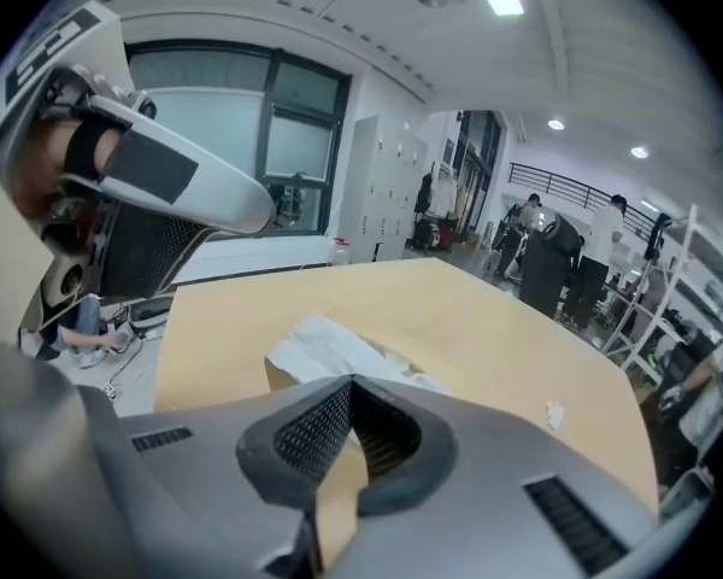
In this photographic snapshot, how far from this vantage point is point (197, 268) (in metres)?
1.437

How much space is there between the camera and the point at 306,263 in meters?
2.173

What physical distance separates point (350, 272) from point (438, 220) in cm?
314.7

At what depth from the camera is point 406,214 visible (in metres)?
2.179

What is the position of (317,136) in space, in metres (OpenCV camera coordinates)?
(-0.500, -1.781, 1.720)

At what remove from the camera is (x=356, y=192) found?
1.790 metres

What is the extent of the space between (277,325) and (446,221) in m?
3.622

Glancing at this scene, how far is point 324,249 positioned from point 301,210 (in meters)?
0.585

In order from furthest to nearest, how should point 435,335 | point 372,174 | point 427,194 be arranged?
point 427,194
point 372,174
point 435,335

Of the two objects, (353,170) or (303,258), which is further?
(303,258)

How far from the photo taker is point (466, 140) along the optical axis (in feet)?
10.060

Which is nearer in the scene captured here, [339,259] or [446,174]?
[339,259]

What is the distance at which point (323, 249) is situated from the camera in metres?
2.250

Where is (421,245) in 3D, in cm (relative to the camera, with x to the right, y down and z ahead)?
(102.0, -74.7, 299.5)

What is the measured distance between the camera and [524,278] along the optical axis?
0.693 m

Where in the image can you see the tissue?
(331, 341)

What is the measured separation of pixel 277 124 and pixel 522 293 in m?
2.497

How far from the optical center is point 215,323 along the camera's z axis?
0.259 m
